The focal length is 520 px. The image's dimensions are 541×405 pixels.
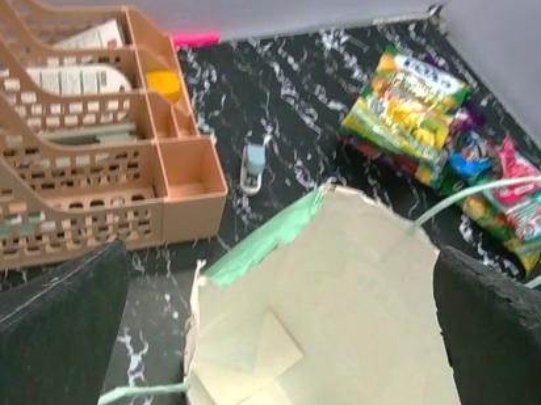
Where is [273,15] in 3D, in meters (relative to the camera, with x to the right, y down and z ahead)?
(0.006, -0.317, 0.861)

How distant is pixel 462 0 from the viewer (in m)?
0.99

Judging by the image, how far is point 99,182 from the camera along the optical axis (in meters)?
0.61

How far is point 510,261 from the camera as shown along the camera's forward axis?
0.70 m

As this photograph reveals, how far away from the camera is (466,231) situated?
71.1cm

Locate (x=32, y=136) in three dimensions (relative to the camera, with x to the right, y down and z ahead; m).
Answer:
(-0.237, -0.065, 0.515)

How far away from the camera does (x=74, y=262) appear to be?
0.13 meters

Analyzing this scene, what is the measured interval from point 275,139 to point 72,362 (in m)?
0.64

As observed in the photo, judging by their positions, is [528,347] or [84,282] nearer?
[528,347]

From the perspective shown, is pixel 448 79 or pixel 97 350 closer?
pixel 97 350

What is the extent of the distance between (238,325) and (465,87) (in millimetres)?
447

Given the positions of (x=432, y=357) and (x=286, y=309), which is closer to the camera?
(x=432, y=357)

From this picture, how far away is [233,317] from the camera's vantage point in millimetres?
539

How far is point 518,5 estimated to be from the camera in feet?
2.89

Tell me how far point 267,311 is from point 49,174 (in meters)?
0.28

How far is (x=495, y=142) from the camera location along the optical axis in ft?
2.72

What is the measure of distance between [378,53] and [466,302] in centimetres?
84.6

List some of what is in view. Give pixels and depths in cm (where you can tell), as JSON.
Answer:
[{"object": "yellow-green packet", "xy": [403, 109], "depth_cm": 68.3}, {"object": "orange lattice tray rack", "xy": [5, 148]}]
